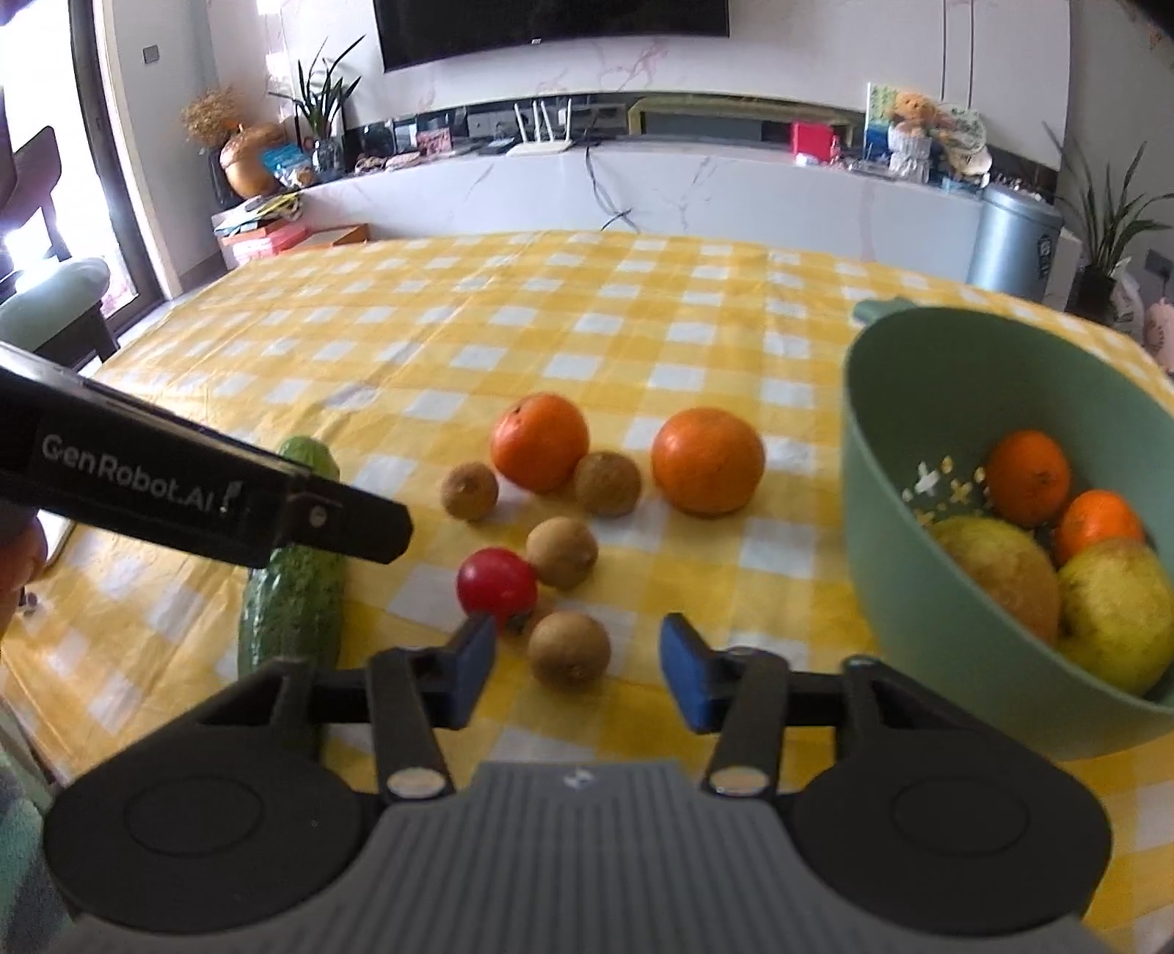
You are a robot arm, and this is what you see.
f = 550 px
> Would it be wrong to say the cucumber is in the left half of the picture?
no
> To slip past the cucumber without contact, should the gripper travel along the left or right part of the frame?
right
